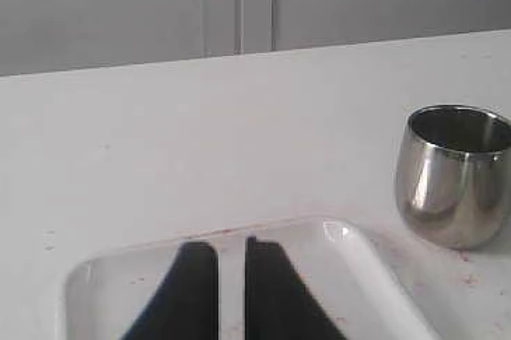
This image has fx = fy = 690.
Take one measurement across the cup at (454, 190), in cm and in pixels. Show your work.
Physical size ~ 10.2 cm
Opposite edges: (445, 245), (468, 107)
Apparent size = sqrt((468 - 445)**2 + (245 - 107)**2) = 140 px
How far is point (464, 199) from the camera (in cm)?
45.7
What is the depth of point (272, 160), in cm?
60.0
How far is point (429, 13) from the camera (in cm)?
113.2
